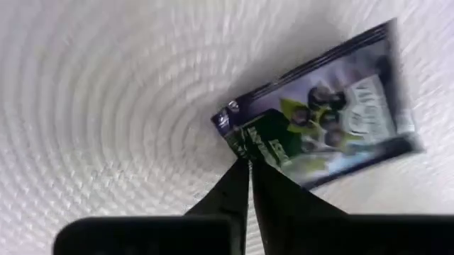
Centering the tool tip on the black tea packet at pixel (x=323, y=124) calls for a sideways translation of 3 centimetres right.
